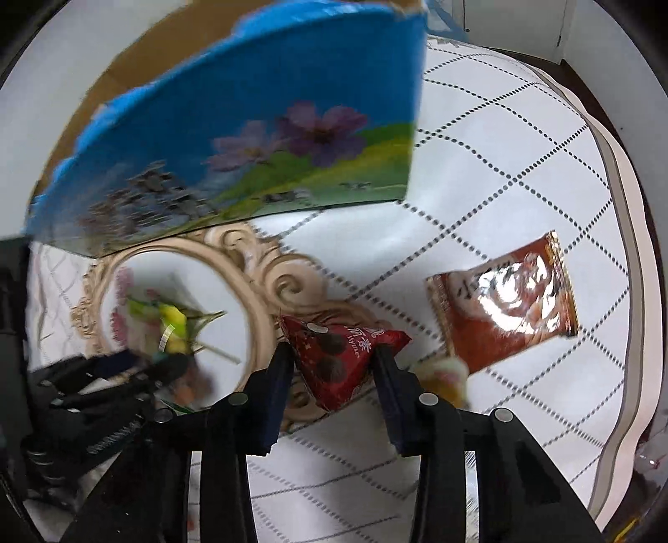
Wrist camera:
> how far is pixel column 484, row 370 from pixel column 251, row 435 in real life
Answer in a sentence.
The segment joining pixel column 251, row 435 and pixel column 484, row 370 has a length of 12.6 centimeters.
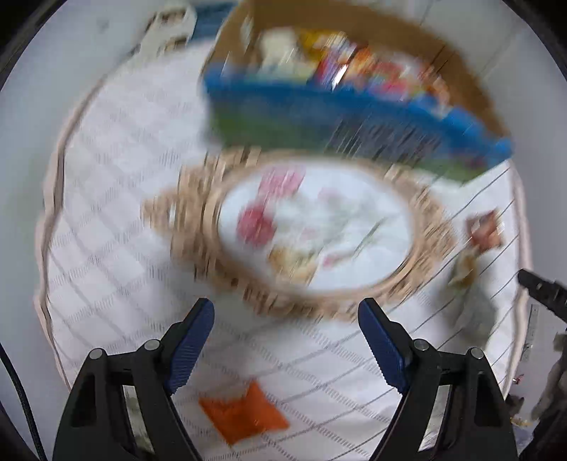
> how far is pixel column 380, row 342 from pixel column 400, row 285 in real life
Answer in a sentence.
The segment joining pixel column 400, row 285 and pixel column 380, row 342 has a length of 17.0 centimeters.
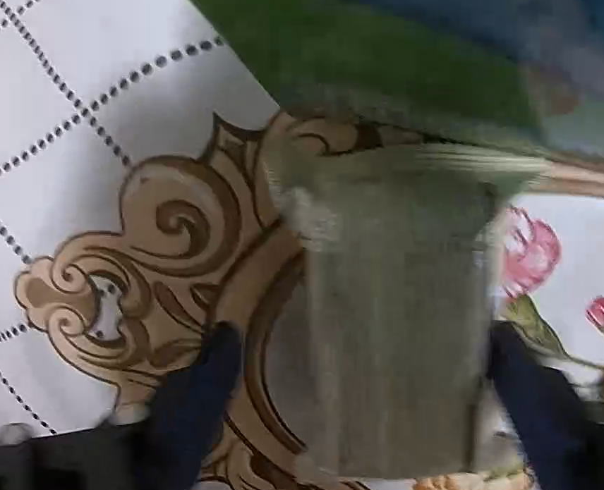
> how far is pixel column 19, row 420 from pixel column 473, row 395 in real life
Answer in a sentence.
The segment joining pixel column 473, row 395 and pixel column 19, row 420 has a length of 18.3 centimeters.
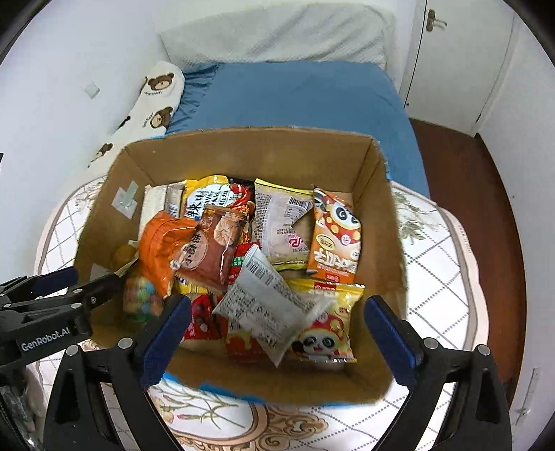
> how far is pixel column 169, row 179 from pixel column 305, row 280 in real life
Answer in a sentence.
The segment joining pixel column 305, row 280 and pixel column 169, row 179 has a length of 24.8 centimeters.
